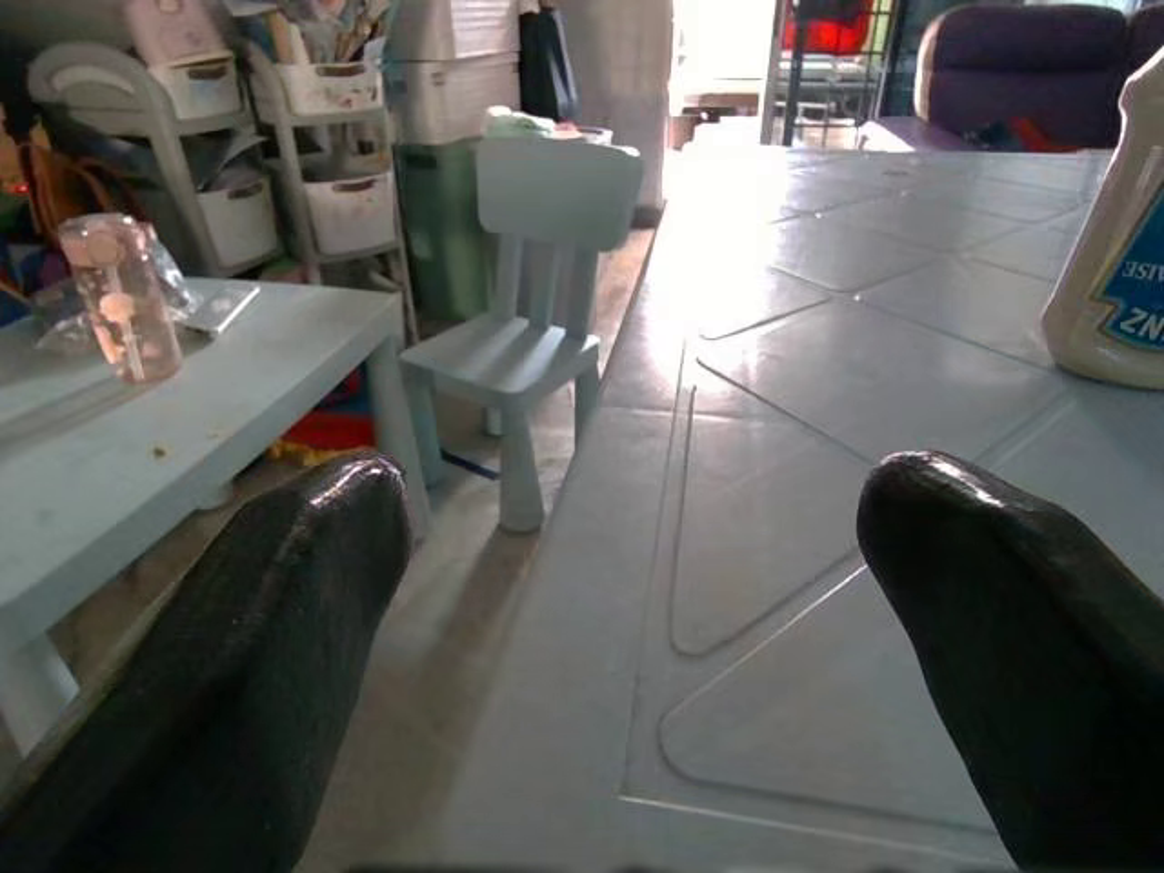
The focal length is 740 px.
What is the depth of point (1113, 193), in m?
0.25
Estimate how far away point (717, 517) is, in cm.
20.3
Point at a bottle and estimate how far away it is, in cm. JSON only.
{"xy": [106, 246], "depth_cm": 82.3}
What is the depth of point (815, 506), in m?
0.21
